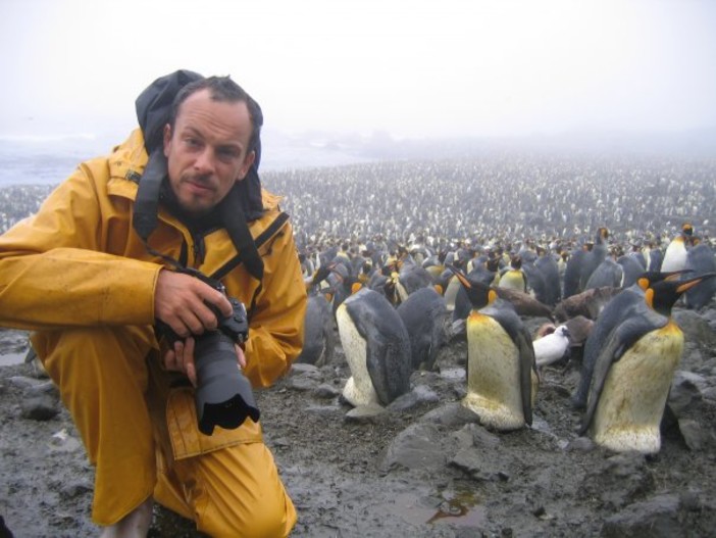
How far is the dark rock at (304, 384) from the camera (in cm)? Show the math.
Edge pixels: (289, 385), (319, 383)
Real span ≈ 19.5 cm
Span in pixels = sqrt((319 - 289)^2 + (385 - 383)^2) = 30 px
Focal length ≈ 620 px
Distance = focal length * real span / span in pixels = 620 * 19.5 / 30 = 403.0 cm
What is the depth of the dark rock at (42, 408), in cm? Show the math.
Edge pixels: (20, 408), (58, 408)
Real span ≈ 20.4 cm
Span in pixels = 58 - 20 = 38 px
Distance = focal length * real span / span in pixels = 620 * 20.4 / 38 = 332.8 cm
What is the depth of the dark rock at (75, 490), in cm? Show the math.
Edge pixels: (59, 495), (90, 484)
Real span ≈ 12.4 cm
Span in pixels = sqrt((90 - 59)^2 + (495 - 484)^2) = 33 px
Distance = focal length * real span / span in pixels = 620 * 12.4 / 33 = 233.0 cm
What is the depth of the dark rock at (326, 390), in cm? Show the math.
Edge pixels: (313, 390), (340, 392)
Real span ≈ 16.6 cm
Span in pixels = sqrt((340 - 313)^2 + (392 - 390)^2) = 27 px
Distance = focal length * real span / span in pixels = 620 * 16.6 / 27 = 381.2 cm
